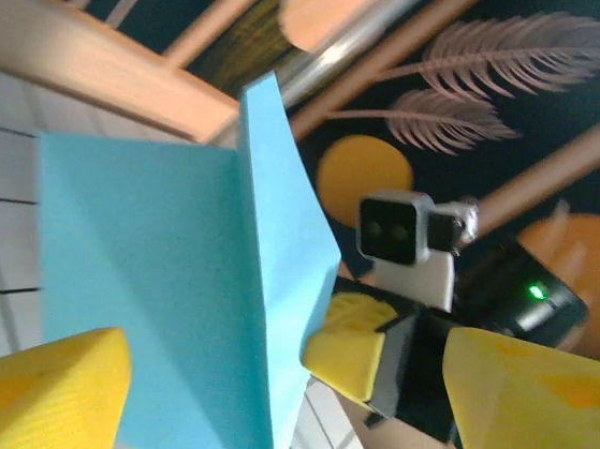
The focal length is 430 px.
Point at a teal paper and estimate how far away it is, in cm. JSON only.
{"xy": [199, 248], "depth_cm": 19.6}
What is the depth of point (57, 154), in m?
0.19
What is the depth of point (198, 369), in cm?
19.0
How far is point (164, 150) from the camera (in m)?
0.20
